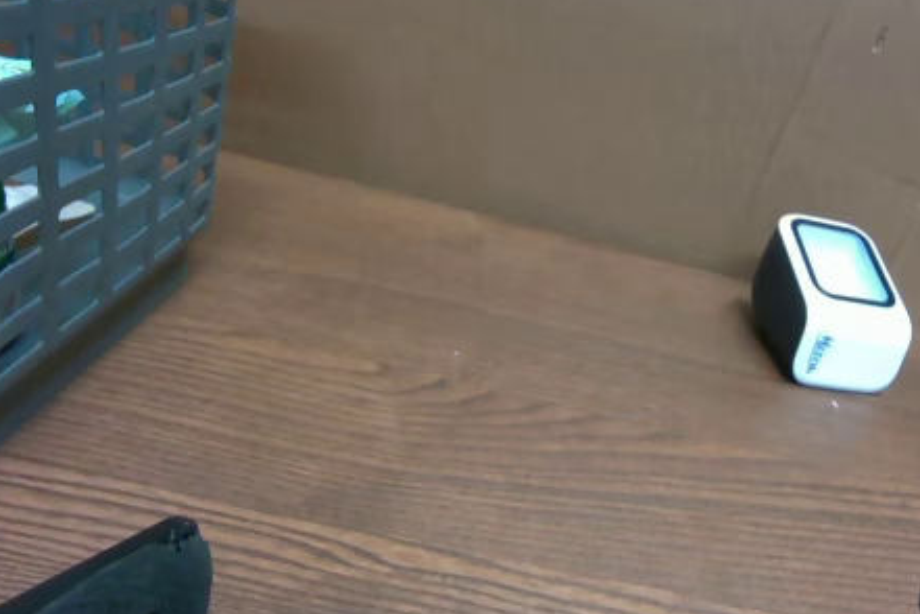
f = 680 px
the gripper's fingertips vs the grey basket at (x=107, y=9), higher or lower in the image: Lower.
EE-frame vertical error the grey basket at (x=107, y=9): Up by 0.065 m.
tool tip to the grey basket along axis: 0.200 m.
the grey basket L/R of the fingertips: Left.
